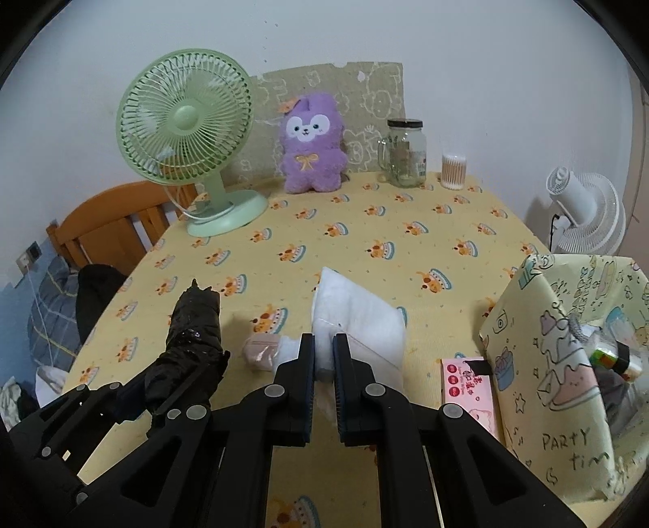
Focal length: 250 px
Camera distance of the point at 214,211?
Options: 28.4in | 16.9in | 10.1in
16.9in
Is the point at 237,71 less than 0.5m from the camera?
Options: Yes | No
Yes
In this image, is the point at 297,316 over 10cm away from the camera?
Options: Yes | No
Yes
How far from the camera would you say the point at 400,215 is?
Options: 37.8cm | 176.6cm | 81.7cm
37.8cm
